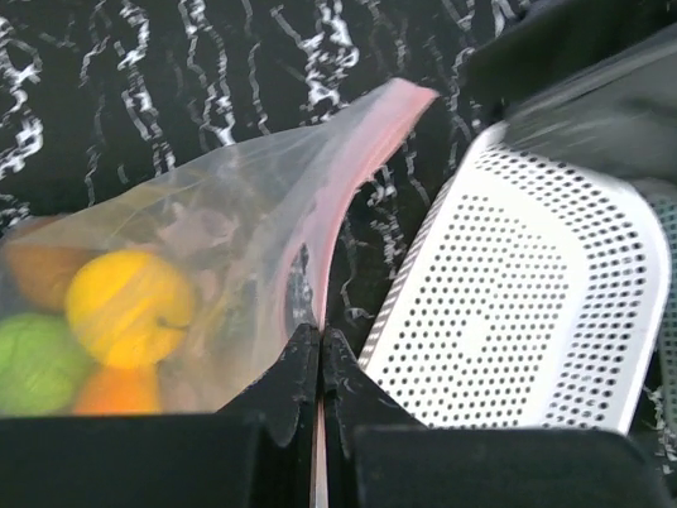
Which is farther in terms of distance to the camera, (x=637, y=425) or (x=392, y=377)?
(x=637, y=425)

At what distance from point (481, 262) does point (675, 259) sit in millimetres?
222

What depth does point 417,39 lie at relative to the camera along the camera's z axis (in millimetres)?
514

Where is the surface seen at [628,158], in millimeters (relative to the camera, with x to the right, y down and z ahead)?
(88, -29, 150)

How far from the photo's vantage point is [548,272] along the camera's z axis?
520 millimetres

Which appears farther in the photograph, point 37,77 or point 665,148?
point 37,77

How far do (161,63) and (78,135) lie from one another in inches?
3.65

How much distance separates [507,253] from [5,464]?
0.514 meters

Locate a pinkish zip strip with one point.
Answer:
(360, 154)

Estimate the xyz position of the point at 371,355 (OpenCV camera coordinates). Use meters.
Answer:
(0.024, 0.073, 0.353)

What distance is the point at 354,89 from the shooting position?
1.573ft

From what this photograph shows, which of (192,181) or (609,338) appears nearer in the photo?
(192,181)

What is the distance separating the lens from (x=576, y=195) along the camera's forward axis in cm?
48.5

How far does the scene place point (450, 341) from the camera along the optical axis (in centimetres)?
46.7

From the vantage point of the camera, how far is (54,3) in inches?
15.61

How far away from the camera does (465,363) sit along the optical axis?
469mm

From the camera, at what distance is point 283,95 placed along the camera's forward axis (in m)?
0.453

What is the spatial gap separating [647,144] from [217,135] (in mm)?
347
